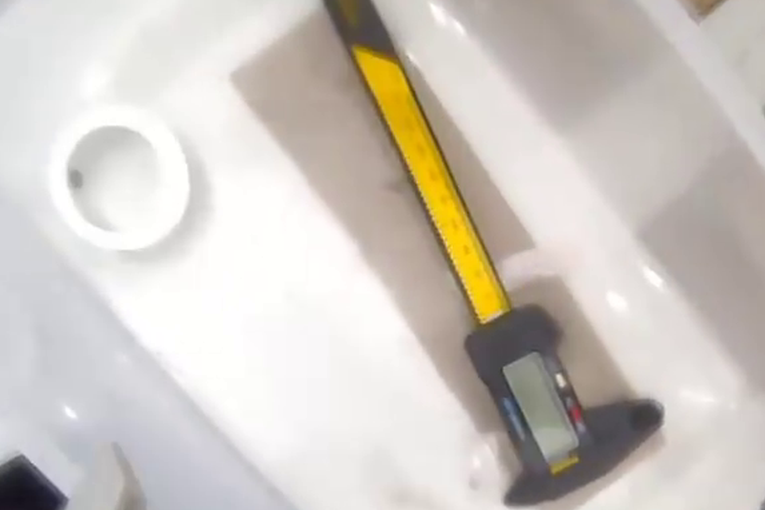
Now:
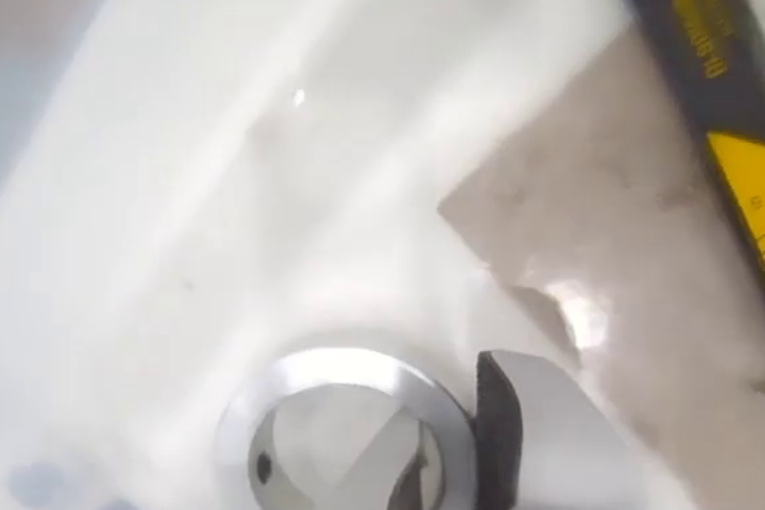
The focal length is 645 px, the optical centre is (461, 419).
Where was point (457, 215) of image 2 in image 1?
[238, 82]
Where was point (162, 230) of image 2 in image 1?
[84, 74]
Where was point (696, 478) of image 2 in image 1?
[361, 239]
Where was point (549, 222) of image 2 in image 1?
[283, 90]
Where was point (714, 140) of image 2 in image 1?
[354, 53]
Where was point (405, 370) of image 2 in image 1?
[203, 157]
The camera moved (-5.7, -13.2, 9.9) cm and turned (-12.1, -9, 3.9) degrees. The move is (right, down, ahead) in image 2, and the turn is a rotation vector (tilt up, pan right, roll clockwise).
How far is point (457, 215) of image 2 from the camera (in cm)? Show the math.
In image 1: (238, 82)
Lens distortion: small
Corrected for the turn = (238, 82) rotated by (12.1, 9, -3.9) degrees = (294, -78)
Disparity in y = -78 - 215 = -293 px
Pixels from centre = -78 - 419 = -497 px
Depth = (focal length * move down - pixels from centre * move ahead) / disparity = (645 * (-13.2) - (-497) * 9.9) / (-293) = (-8514 - (-4920.3)) / (-293) = -3593.7 / (-293) = 12.3 cm
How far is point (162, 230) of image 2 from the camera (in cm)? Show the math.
In image 1: (84, 74)
Lens distortion: too large to triangulate
Depth ≈ 12.4 cm
